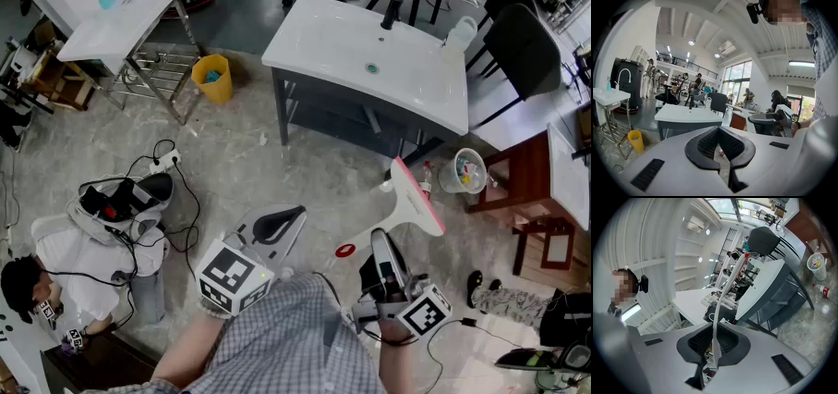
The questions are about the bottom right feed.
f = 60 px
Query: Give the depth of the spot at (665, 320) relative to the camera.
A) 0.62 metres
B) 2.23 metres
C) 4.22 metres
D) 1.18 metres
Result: B)
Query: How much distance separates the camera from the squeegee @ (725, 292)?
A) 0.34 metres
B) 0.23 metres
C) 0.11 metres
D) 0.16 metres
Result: C)
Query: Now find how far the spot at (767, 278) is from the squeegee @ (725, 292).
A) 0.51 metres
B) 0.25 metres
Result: A)
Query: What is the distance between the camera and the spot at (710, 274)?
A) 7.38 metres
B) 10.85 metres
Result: A)
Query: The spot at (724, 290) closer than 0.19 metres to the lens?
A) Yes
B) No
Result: A)
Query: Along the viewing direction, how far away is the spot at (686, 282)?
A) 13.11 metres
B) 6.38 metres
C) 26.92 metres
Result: B)
